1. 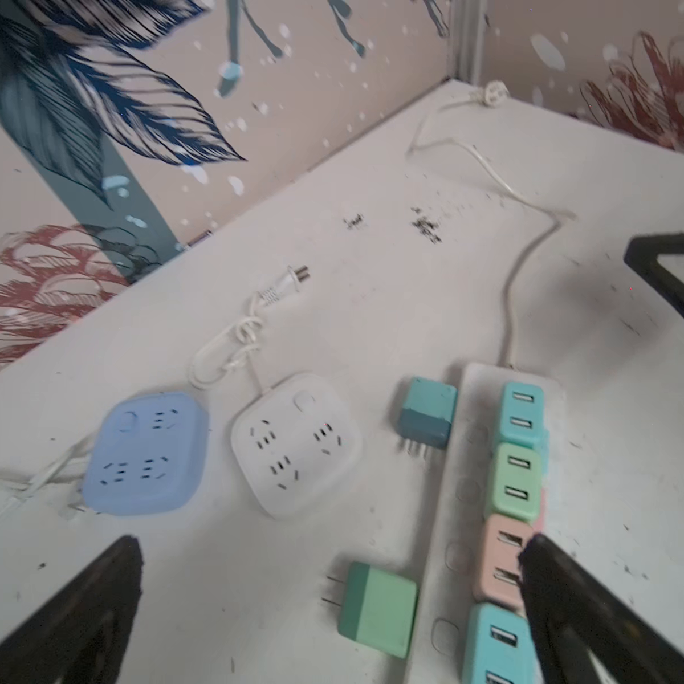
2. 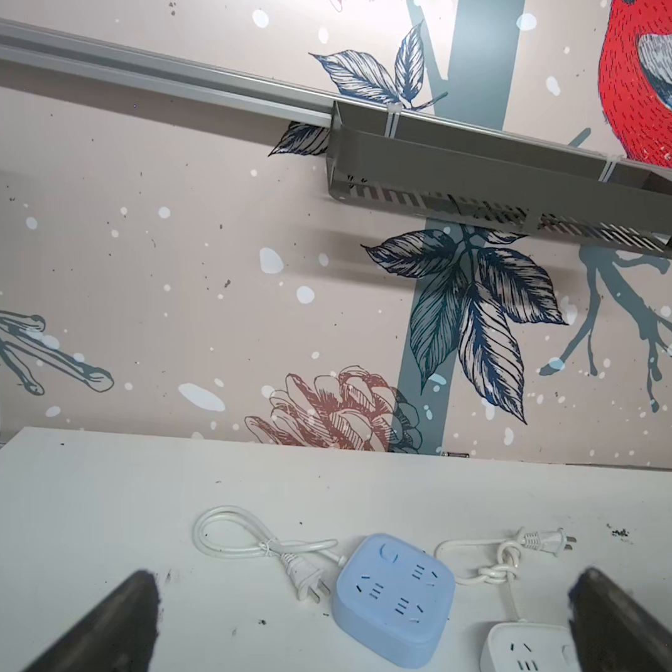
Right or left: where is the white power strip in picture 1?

Right

